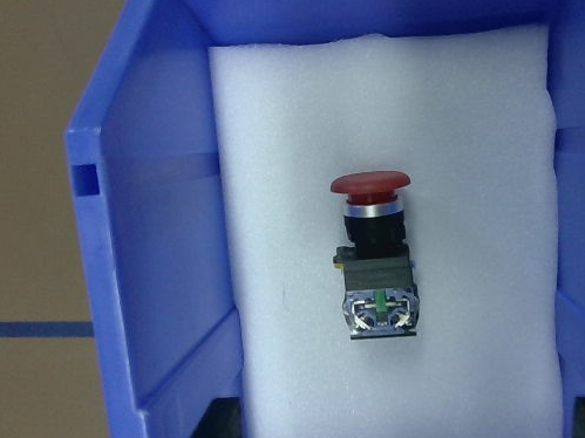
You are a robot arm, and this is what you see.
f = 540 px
1. Is the gripper more to the left than the white foam at (484, 164) is? Return a boolean.
True
2. How far past the fingertips, in the pointing direction, is the white foam at (484, 164)? A rough figure will do.
12 cm
